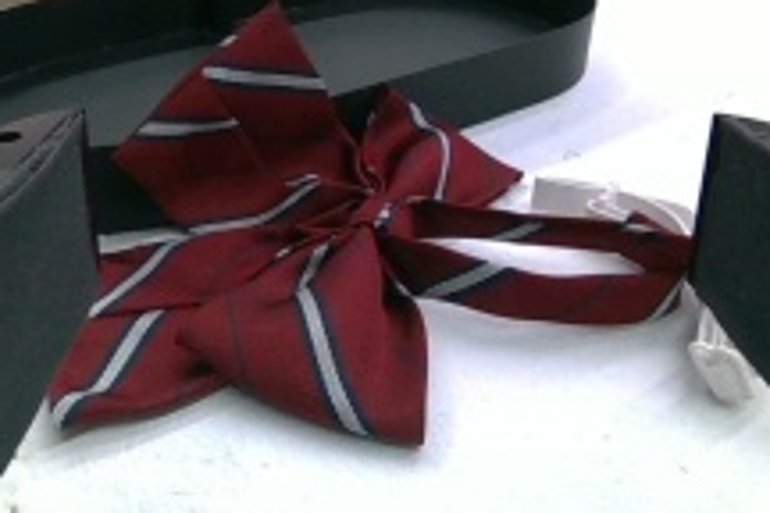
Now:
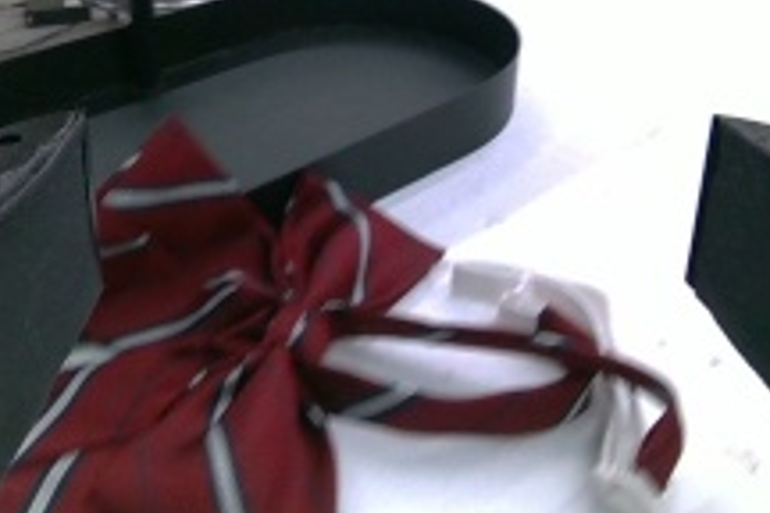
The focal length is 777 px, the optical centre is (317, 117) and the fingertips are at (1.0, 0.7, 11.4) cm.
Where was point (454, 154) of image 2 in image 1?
[529, 100]
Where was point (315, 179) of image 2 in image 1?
[396, 97]
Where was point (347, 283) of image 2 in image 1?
[430, 183]
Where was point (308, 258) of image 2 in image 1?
[390, 162]
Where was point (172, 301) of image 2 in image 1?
[255, 192]
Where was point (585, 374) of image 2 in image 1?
[673, 274]
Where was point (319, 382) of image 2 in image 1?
[404, 264]
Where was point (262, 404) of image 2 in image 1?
[349, 274]
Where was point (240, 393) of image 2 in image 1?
[327, 264]
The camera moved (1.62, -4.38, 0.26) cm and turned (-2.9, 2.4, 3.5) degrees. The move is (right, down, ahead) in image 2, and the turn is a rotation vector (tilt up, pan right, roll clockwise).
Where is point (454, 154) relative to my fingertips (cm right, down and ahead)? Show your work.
Match in image 1: (529, 100)
Lens distortion: small
Corrected for the turn = (529, 100) rotated by (2.9, -2.4, -3.5) degrees = (492, 49)
Disparity in y = 49 - 154 = -105 px
Pixels from centre = 49 - 117 = -68 px
Depth = (focal length · move down - pixels from centre · move ahead) / disparity = (777 · (-4.38) - (-68) · 0.26) / (-105) = (-3403.26 - (-17.68)) / (-105) = -3385.58 / (-105) = 32.2 cm
Right of the camera = (x - centre x) · depth / focal length = (454 - 317) · 32.2 / 777 = 5.7 cm
Down from the camera = (y - centre y) · depth / focal length = (154 - 117) · 32.2 / 777 = 1.5 cm
Offset = (right, down, depth) - fingertips = (5.7, 1.5, 32.2) - (1.0, 0.7, 11.4) = (4.7, 0.8, 20.8) cm
Would the fingertips close on that exact spot? no
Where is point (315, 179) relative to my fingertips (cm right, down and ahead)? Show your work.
Match in image 1: (396, 97)
Lens distortion: small
Corrected for the turn = (396, 97) rotated by (2.9, -2.4, -3.5) degrees = (361, 54)
Disparity in y = 54 - 179 = -125 px
Pixels from centre = 54 - 117 = -63 px
Depth = (focal length · move down - pixels from centre · move ahead) / disparity = (777 · (-4.38) - (-63) · 0.26) / (-125) = (-3403.26 - (-16.38)) / (-125) = -3386.88 / (-125) = 27.1 cm
Right of the camera = (x - centre x) · depth / focal length = (315 - 317) · 27.1 / 777 = -0.1 cm
Down from the camera = (y - centre y) · depth / focal length = (179 - 117) · 27.1 / 777 = 2.2 cm
Offset = (right, down, depth) - fingertips = (-0.1, 2.2, 27.1) - (1.0, 0.7, 11.4) = (-1.1, 1.5, 15.7) cm
Would the fingertips close on that exact spot? no
